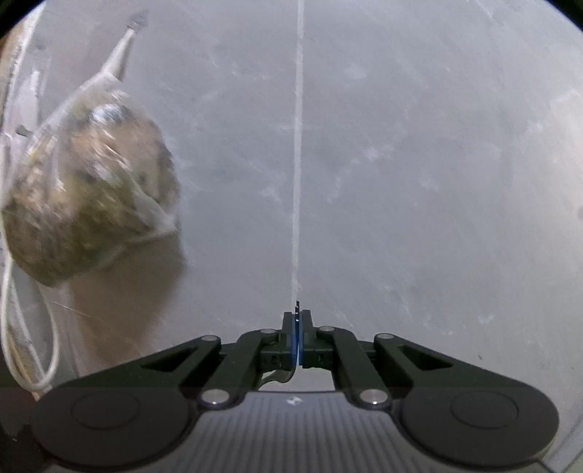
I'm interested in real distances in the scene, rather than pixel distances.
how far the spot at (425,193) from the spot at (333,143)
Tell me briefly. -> Estimated: 11.2 cm.
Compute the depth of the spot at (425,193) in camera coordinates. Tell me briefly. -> About 26.3 cm from the camera.
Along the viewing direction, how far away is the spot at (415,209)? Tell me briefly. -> About 26.9 cm.
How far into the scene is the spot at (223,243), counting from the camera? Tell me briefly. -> Roughly 32.0 cm from the viewpoint.
